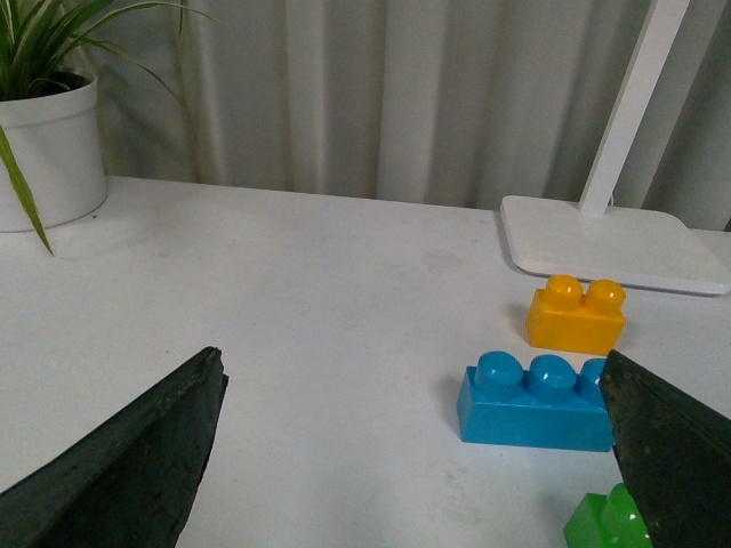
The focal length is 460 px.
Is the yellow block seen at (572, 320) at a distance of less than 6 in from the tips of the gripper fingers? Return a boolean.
False
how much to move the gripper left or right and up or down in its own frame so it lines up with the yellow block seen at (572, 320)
Right by 6.0 in; down by 5.4 in
